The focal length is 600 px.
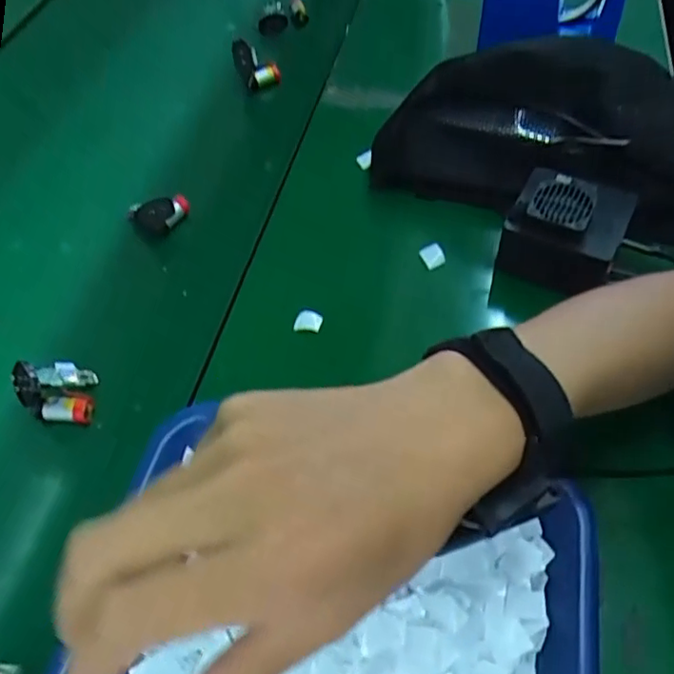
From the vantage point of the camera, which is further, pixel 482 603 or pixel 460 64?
pixel 460 64

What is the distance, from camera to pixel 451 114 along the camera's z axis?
496 millimetres

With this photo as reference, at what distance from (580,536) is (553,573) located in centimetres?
2.4

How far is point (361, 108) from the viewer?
60.7 cm

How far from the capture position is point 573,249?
412 millimetres

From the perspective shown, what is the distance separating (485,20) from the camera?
669mm

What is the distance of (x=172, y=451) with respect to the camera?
364mm

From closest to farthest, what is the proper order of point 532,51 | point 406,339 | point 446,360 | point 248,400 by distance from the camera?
point 248,400 → point 446,360 → point 532,51 → point 406,339

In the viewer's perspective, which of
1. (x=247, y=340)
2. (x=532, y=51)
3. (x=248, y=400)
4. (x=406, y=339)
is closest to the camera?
(x=248, y=400)

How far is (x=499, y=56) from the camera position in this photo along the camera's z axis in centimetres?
48.0

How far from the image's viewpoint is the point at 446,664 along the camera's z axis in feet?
0.950

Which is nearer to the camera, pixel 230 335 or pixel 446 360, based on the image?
pixel 446 360

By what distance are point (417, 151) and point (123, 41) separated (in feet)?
1.355

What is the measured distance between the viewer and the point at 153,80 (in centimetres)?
69.7

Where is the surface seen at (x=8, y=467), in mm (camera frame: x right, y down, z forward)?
(-406, 161, 742)

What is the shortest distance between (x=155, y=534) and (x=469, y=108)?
42.7 centimetres

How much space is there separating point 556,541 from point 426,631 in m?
0.083

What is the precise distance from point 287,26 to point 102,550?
667 mm

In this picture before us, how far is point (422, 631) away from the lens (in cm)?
29.2

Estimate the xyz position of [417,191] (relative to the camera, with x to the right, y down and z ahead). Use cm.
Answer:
(6.9, -12.4, 51.3)

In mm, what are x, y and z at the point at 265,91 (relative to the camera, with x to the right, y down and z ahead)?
(-75, -256, 628)

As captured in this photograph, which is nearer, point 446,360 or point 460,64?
point 446,360

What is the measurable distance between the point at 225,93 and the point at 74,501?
52.5cm
